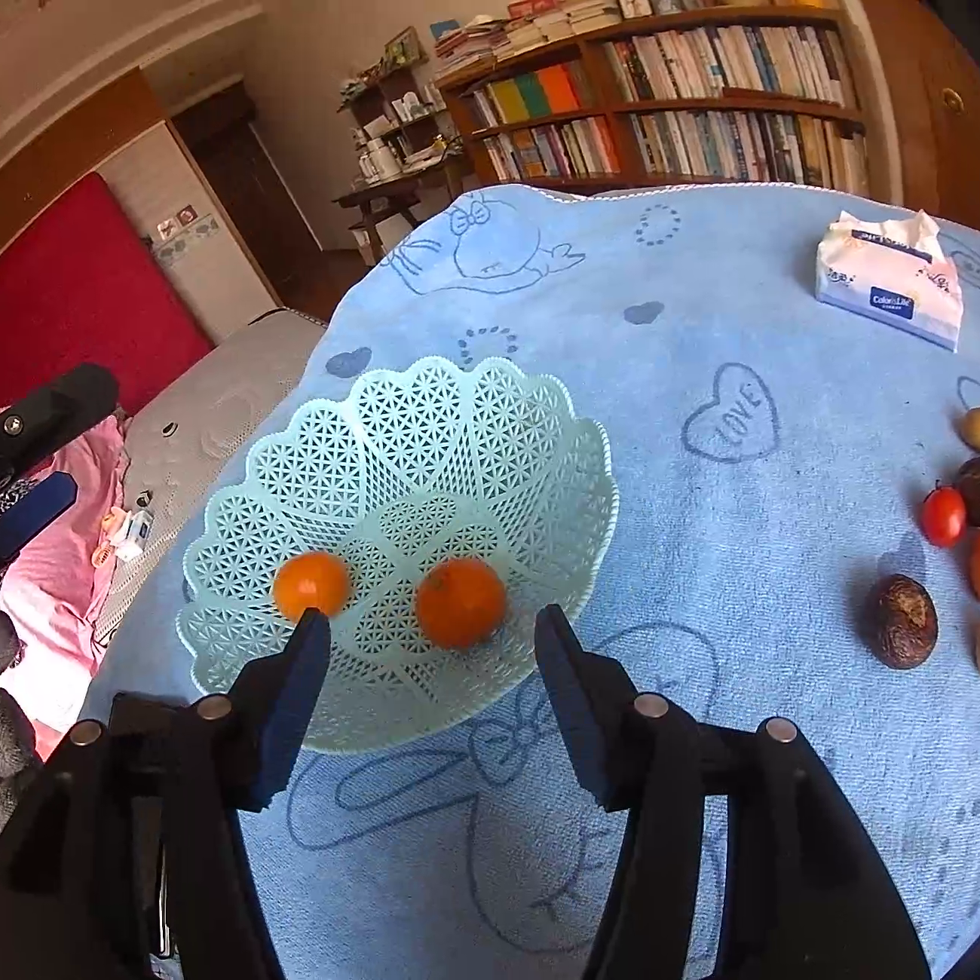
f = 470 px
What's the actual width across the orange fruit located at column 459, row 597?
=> Maybe 3.8 cm.
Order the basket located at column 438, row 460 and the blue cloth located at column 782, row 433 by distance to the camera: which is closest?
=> That would be the blue cloth.
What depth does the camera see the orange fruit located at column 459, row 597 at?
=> Depth: 18.3 cm.
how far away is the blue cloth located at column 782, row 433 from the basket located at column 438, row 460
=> Straight line: 20.1 cm.
